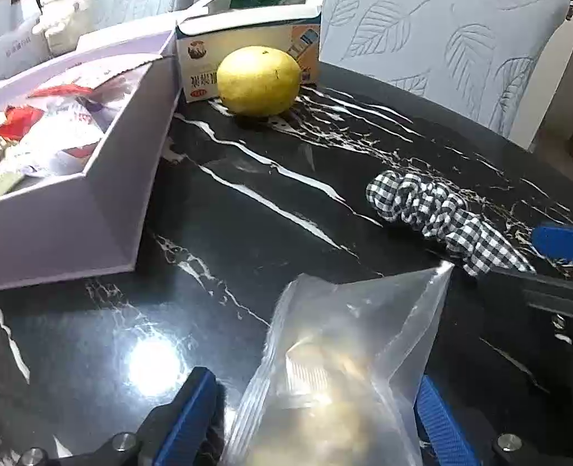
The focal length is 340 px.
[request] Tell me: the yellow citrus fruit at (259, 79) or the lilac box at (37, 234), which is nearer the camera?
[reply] lilac box
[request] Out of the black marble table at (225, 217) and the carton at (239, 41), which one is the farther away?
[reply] carton
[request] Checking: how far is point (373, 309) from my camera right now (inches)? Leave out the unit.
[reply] 5.3
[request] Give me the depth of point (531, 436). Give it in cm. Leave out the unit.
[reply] 9.5
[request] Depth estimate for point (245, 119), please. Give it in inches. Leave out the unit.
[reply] 9.5
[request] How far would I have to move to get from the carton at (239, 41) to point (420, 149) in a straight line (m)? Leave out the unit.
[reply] 0.160
